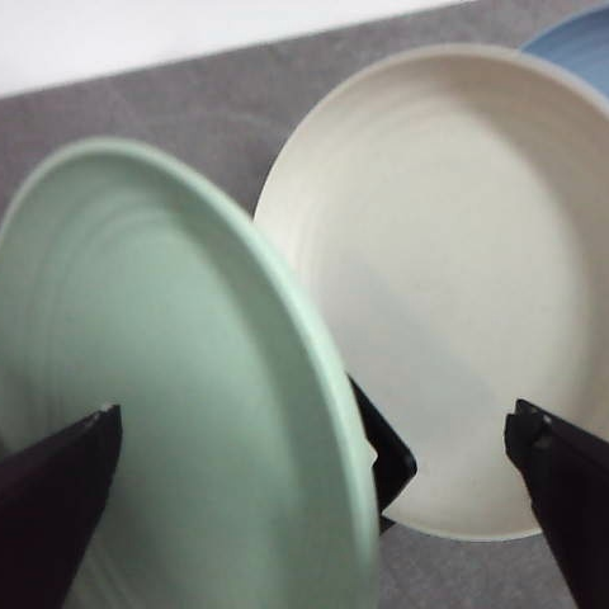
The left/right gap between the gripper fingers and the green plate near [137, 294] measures 5 centimeters left.
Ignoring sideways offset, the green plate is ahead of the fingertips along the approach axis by 5 centimeters.
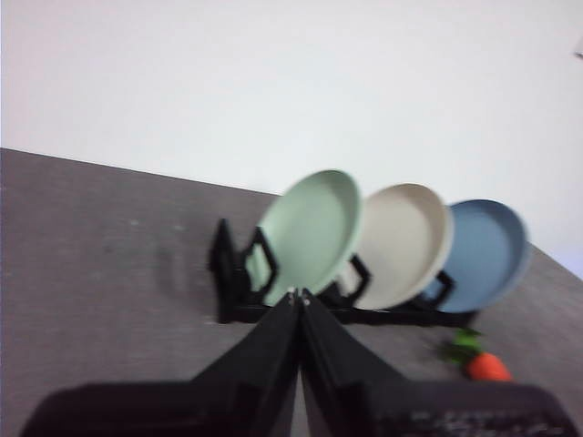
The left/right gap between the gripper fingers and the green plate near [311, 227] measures 2 centimeters right.
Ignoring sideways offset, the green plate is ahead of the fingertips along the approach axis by 42 centimeters.
